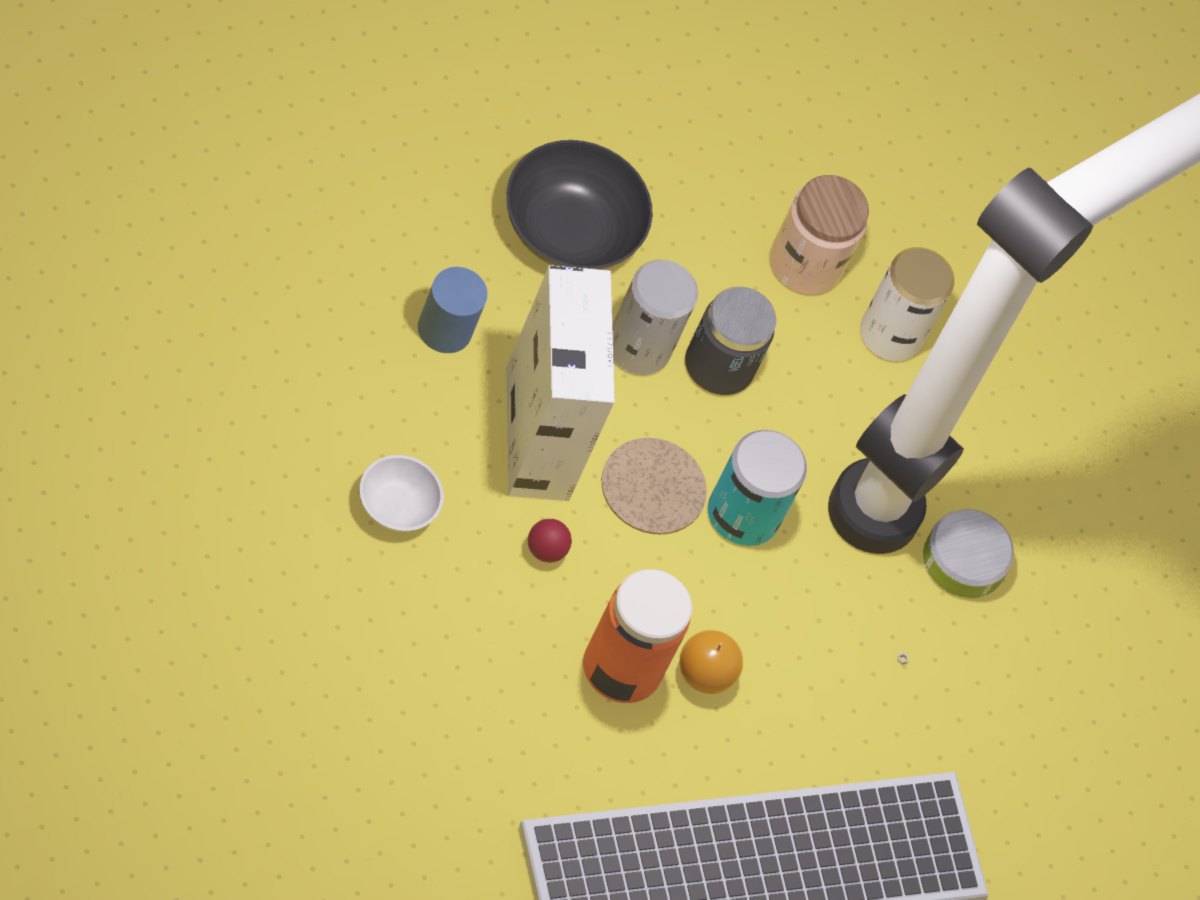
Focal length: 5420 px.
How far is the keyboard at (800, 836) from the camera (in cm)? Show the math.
Physical size: about 43.8 cm
Opposite edges: (522, 836), (972, 836)
Size in the image = 972 - 522 = 450 px
Distance = focal length * physical size / size in the image = 5420 * 43.8 / 450 = 527.5 cm
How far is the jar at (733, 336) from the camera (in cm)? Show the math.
Physical size: about 11.5 cm
Opposite edges: (706, 390), (756, 291)
Size in the image = sqrt((756 - 706)^2 + (390 - 291)^2) = 111 px
Distance = focal length * physical size / size in the image = 5420 * 11.5 / 111 = 561.5 cm
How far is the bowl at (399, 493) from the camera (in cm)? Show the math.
Physical size: about 7.9 cm
Opposite edges: (360, 493), (442, 493)
Size in the image = 442 - 360 = 82 px
Distance = focal length * physical size / size in the image = 5420 * 7.9 / 82 = 522.2 cm
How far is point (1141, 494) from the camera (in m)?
5.40
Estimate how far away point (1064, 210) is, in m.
4.81
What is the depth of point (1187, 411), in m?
5.46
